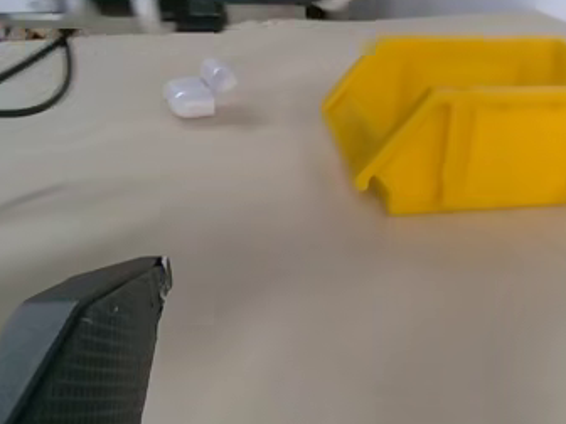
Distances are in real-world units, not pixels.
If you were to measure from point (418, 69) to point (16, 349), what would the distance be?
1.463ft

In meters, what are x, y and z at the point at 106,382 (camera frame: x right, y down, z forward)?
(-0.020, 0.020, 0.079)

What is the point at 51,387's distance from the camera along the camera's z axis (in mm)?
66

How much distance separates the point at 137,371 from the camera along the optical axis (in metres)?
0.090

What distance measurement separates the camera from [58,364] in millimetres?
68

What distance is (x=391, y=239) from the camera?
1.222 feet

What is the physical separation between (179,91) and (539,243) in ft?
0.980

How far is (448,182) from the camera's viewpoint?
39.0cm

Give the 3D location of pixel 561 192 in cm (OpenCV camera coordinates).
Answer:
(18.0, -1.3, 41.1)

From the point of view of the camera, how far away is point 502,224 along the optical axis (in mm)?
393

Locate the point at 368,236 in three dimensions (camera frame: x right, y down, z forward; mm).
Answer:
(49, 14, 376)

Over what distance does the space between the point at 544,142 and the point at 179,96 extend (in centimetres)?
27.8

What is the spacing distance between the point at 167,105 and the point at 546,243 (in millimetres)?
328

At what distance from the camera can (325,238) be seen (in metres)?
0.374

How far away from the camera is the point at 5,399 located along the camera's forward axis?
6.4cm

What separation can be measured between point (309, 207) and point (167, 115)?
0.188 metres

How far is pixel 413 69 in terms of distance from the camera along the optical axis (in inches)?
18.92
